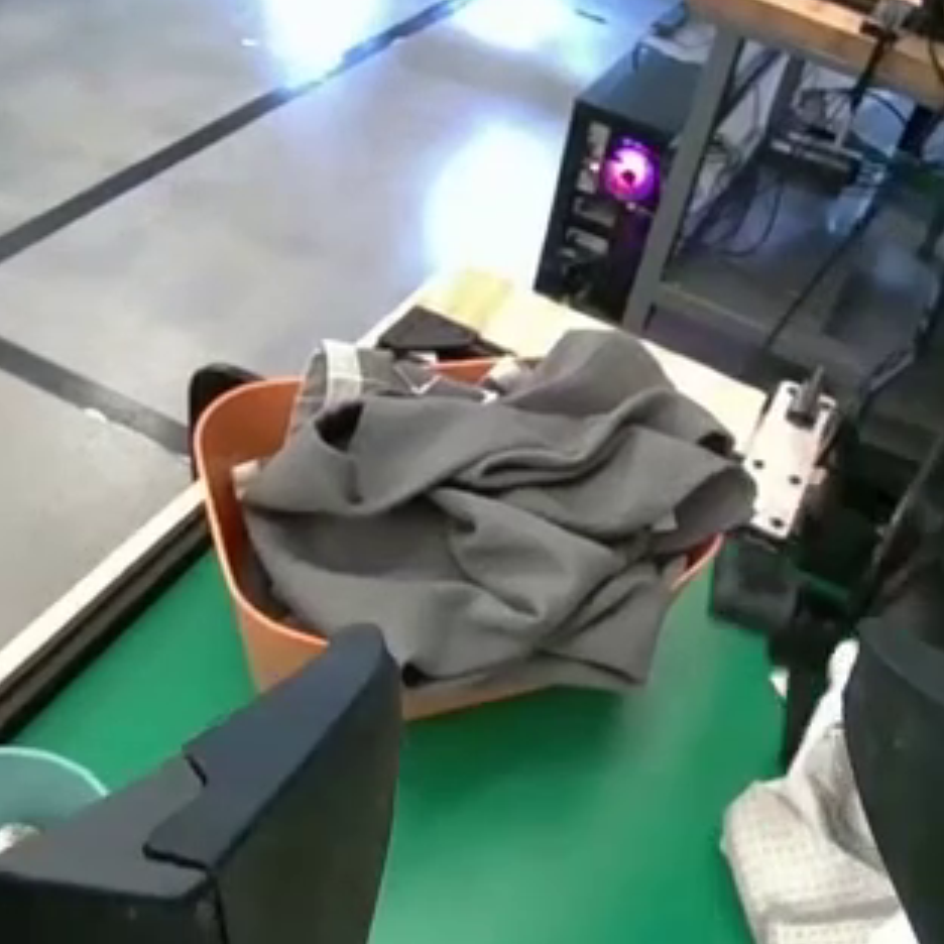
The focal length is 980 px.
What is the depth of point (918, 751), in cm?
8.7
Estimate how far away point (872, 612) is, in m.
0.408
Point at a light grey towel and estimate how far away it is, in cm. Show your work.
Position in the image: (476, 515)
Edges: (246, 509), (748, 509)
Span in the image = 748 − 246 = 502 px
Actual span ≈ 27.4 cm
Distance = focal length × actual span / span in the image = 980 × 27.4 / 502 = 53.5 cm
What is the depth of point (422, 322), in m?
0.817
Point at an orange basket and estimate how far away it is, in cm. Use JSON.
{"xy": [240, 425], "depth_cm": 55.5}
